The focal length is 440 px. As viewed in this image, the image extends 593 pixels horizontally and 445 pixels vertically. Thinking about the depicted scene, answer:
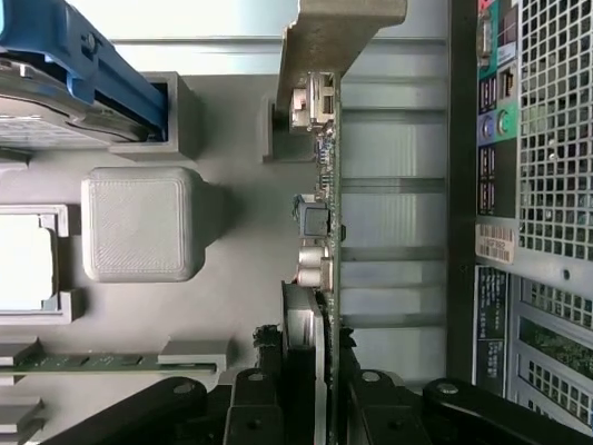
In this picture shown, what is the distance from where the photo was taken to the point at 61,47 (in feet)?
0.328

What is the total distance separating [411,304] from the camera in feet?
0.848

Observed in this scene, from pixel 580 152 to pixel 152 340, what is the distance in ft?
0.735

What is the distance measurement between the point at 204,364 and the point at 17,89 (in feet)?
0.532

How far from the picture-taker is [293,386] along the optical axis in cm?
12.4

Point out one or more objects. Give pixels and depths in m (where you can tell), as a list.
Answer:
- grey tray [237,300]: 0.249 m
- gpu [323,205]
- pale bracket [338,11]: 0.095 m

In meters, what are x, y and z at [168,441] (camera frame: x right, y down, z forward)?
(-0.028, 0.047, 0.093)

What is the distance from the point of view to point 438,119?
0.823ft

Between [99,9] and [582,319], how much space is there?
282 mm

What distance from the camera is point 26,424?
0.232 m

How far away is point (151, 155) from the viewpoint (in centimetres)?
21.5

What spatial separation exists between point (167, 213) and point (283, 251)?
147 mm

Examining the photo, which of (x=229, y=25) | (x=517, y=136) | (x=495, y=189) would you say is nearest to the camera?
(x=517, y=136)

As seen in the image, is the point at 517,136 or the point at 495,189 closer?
the point at 517,136

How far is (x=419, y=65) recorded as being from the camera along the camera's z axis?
0.249 m

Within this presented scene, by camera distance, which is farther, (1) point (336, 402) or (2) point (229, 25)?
(2) point (229, 25)

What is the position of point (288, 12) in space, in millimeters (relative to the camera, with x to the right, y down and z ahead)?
(-4, -118, 244)

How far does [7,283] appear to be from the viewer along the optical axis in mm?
225
